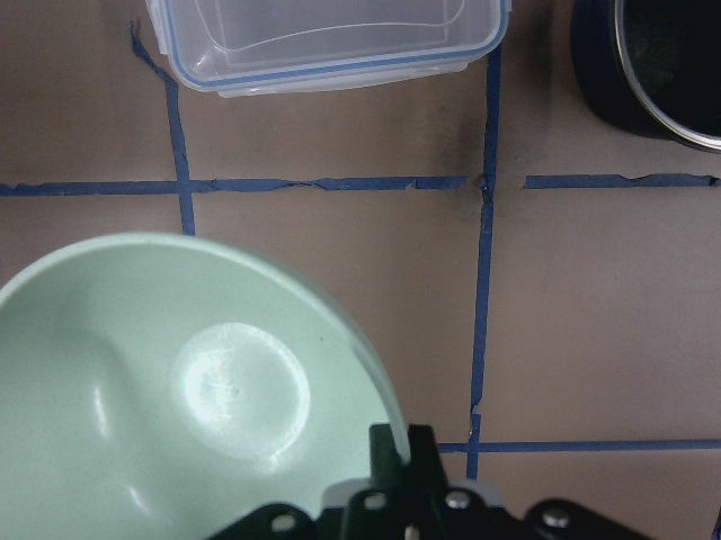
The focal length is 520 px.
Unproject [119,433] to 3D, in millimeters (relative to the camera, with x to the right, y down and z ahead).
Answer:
(-85, 57, 182)

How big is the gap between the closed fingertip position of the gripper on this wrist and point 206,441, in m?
0.076

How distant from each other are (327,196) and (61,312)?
10.62 inches

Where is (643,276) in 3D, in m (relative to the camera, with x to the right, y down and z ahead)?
(0.229, 0.005, 0.427)

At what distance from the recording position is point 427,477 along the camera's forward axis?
0.127 meters

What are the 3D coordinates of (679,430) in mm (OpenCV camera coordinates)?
(284, 144, 467)

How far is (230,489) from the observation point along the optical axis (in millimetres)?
191

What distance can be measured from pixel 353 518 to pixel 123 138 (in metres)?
0.375

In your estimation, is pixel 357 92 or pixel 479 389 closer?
pixel 357 92

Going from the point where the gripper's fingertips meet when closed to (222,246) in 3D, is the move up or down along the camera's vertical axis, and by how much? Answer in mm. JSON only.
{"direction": "up", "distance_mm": 63}

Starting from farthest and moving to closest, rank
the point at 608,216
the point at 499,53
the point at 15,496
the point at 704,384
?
1. the point at 704,384
2. the point at 608,216
3. the point at 499,53
4. the point at 15,496

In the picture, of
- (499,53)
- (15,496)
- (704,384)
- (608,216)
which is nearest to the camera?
(15,496)

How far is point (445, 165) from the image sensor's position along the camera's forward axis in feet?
1.320

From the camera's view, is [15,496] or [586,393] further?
[586,393]

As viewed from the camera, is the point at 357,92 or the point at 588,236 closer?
the point at 357,92

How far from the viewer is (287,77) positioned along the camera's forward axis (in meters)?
0.307

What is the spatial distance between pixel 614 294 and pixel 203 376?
1.183ft

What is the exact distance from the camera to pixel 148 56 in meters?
0.383

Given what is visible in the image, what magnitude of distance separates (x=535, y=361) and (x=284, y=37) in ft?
1.075

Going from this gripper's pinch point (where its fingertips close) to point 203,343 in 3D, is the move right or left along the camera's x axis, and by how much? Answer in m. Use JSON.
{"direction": "left", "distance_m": 0.067}

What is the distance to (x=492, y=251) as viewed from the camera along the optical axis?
0.421 meters

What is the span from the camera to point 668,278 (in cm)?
42.7

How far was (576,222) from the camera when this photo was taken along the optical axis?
1.360 ft

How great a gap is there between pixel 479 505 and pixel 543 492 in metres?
0.431

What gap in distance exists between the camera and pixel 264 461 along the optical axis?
19.2cm

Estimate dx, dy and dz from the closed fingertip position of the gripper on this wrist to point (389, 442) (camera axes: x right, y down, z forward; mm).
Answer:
(-5, -10, -16)

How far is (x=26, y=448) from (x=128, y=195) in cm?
28.5
